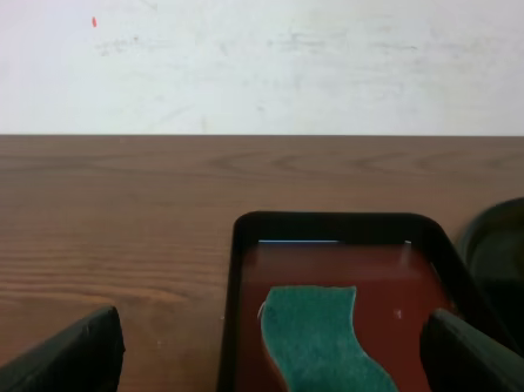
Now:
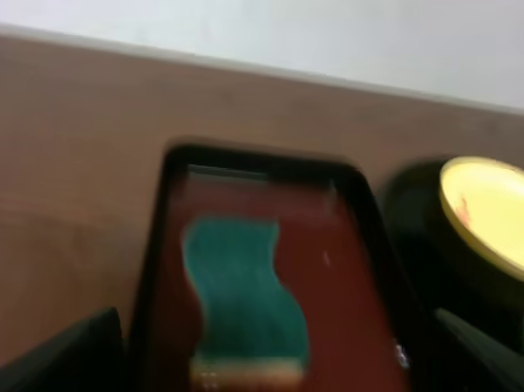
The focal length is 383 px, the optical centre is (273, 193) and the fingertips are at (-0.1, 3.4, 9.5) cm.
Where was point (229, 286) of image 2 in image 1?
[311, 361]
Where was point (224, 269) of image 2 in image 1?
[304, 342]
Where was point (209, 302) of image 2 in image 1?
[293, 381]
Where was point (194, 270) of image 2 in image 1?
[273, 348]
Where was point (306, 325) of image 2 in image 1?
out of view
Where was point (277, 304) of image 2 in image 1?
[365, 375]
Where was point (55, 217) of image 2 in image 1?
[137, 296]
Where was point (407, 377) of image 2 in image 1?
out of view
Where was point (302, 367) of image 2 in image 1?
out of view
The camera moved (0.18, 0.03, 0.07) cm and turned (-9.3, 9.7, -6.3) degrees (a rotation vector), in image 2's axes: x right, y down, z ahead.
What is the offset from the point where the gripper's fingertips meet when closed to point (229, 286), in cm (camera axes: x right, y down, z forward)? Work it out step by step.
Match in image 1: (311, 361)
Lens distortion: small
Without the rotation = (311, 361) rotated by (9.3, -9.7, 6.3) degrees = (231, 291)
Disparity in y = 291 - 286 = 5 px, too small to triangulate
Depth by eye ~ 26.7 cm
Right of the camera = (x - centre x) * depth / focal length = (229 - 273) * 26.7 / 383 = -3.1 cm
Down from the camera = (y - centre y) * depth / focal length = (286 - 193) * 26.7 / 383 = 6.5 cm
Offset = (right, down, depth) - fingertips = (-3.1, 6.5, 26.7) - (-0.1, 3.4, 9.5) = (-3.0, 3.1, 17.2) cm
Would closing now pinch that exact spot? no
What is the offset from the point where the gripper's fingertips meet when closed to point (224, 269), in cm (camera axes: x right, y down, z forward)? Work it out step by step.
Match in image 1: (304, 342)
Lens distortion: small
Without the rotation = (304, 342) rotated by (9.3, -9.7, 6.3) degrees = (227, 273)
Disparity in y = 273 - 269 = 4 px, too small to triangulate
Depth by eye ~ 27.8 cm
Right of the camera = (x - centre x) * depth / focal length = (224 - 273) * 27.8 / 383 = -3.6 cm
Down from the camera = (y - centre y) * depth / focal length = (269 - 193) * 27.8 / 383 = 5.5 cm
Offset = (right, down, depth) - fingertips = (-3.6, 5.5, 27.8) - (-0.1, 3.4, 9.5) = (-3.5, 2.1, 18.3) cm
Would closing now pinch that exact spot? no
